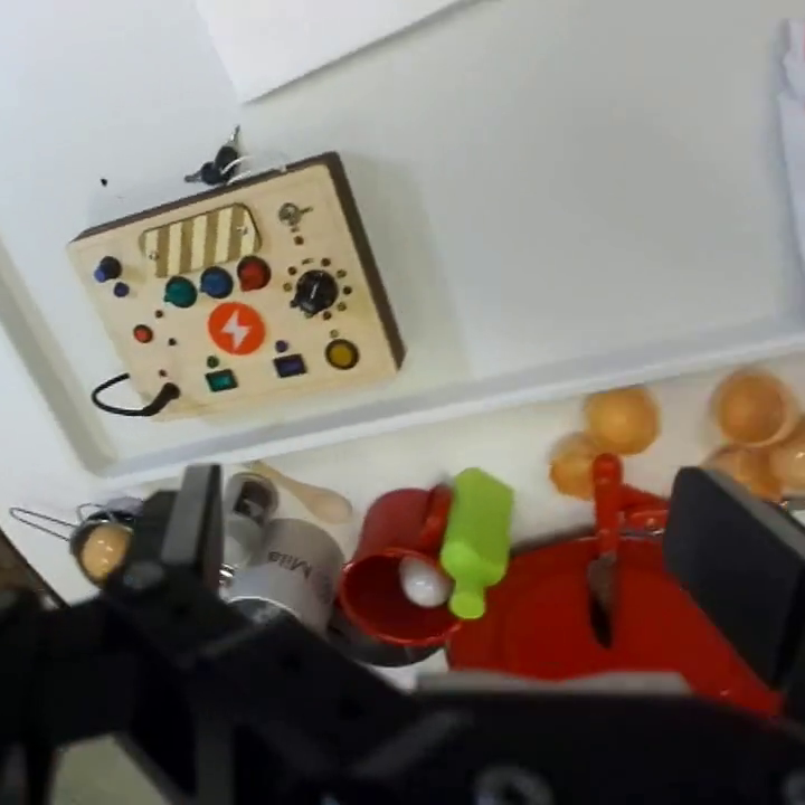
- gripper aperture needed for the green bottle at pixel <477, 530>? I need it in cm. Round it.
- Around 4cm
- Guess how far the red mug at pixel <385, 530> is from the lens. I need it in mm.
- Around 584mm
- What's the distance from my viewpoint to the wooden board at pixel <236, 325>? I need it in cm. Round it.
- Around 55cm
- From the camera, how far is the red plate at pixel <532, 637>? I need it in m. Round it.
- Around 0.56m
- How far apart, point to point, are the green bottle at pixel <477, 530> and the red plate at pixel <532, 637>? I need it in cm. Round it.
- Around 9cm
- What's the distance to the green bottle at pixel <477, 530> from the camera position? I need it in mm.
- Around 542mm
